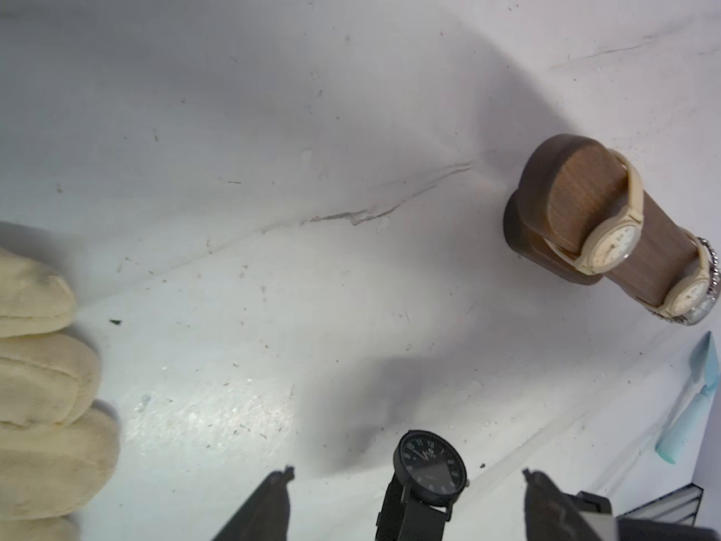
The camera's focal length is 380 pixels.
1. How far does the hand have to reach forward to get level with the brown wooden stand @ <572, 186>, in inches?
Around 4.8 in forward.
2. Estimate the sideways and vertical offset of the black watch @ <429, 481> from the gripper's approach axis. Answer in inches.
The gripper should go 0.4 in right and 3.3 in down.
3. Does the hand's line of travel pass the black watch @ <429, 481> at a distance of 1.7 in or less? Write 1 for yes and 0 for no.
0
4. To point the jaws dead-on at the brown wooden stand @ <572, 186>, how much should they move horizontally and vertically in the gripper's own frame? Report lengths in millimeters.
Shift 78 mm right and 42 mm up.
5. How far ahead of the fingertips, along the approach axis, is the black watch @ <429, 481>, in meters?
The black watch @ <429, 481>: 0.065 m.
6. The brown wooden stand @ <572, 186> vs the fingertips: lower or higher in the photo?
The brown wooden stand @ <572, 186> is higher in the photo.
